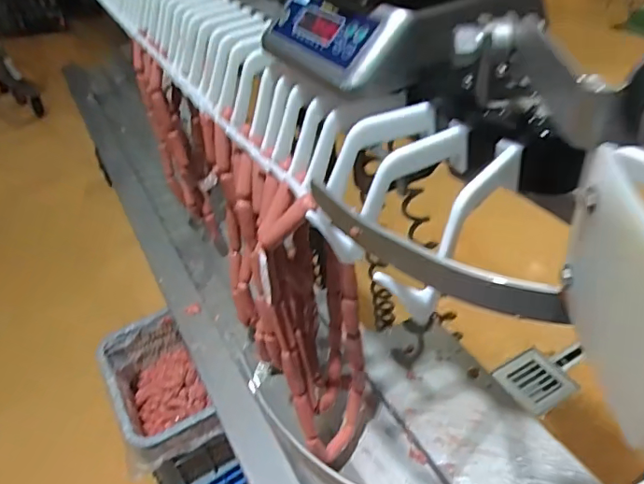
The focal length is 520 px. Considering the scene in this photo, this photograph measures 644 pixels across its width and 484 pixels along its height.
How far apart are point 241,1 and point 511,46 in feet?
2.27

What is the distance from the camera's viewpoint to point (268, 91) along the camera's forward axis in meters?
0.71

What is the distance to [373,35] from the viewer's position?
1.721 ft

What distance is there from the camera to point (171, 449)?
114.0 cm

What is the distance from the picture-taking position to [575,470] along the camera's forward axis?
82.3 cm

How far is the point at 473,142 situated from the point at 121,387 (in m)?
1.06

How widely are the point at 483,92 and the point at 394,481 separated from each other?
66.7 cm

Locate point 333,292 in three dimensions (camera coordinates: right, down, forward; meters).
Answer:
(0.018, 0.078, 0.791)

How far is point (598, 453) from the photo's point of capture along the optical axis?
1583 mm

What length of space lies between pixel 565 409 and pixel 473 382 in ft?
2.99

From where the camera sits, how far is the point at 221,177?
2.692 feet

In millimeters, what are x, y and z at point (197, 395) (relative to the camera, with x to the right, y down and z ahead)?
(-315, 388, 1311)

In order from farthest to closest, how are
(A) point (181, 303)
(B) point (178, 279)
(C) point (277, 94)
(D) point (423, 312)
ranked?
(B) point (178, 279), (A) point (181, 303), (C) point (277, 94), (D) point (423, 312)

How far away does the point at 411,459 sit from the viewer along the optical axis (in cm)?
88.4

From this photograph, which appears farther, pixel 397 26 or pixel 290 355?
pixel 290 355

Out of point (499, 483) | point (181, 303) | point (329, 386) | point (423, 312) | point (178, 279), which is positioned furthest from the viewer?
point (178, 279)

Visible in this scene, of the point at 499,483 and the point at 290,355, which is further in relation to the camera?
the point at 499,483

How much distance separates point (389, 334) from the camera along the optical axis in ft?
3.40

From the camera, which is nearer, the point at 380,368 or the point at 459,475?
the point at 459,475

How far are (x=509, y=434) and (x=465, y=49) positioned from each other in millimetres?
678

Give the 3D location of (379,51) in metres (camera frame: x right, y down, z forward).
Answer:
(0.058, -0.192, 0.525)

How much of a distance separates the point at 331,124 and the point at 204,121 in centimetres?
32.5

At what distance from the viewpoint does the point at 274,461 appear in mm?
833
